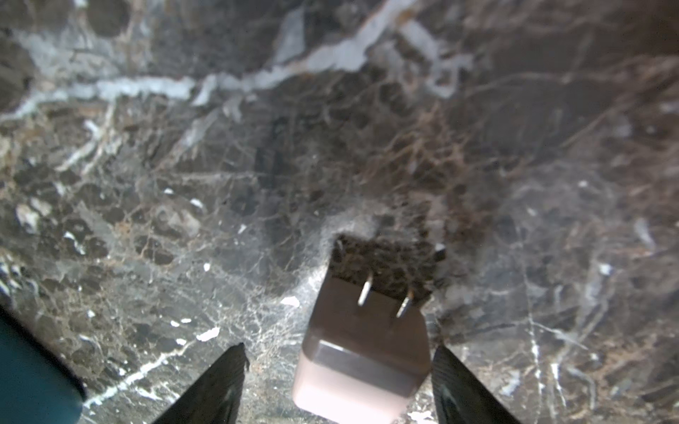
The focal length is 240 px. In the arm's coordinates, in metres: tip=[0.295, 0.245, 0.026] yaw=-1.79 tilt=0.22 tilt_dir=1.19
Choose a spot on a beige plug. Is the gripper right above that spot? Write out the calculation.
Beige plug: pixel (362, 341)
Where the gripper would land: (337, 351)
Offset right in the image ~ 0.010 m
Offset up in the image ~ 0.020 m
Image right, in the arm's axes = (cos(yaw), sin(yaw)) = (cos(-1.79), sin(-1.79)) = (-0.217, -0.976)
Image up, in the arm's axes = (-sin(yaw), cos(yaw)) = (0.976, -0.217)
Move = offset right * image right + offset up * image up = 0.010 * (-0.217, -0.976) + 0.020 * (0.976, -0.217) = (0.017, -0.014) m
Goal = tip + move = (0.295, 0.245) + (0.017, -0.014) = (0.312, 0.231) m
Length of the move = sqrt(0.017**2 + (-0.014)**2) = 0.022 m
Lined up (within 0.02 m)? 0.022 >= 0.02, so no
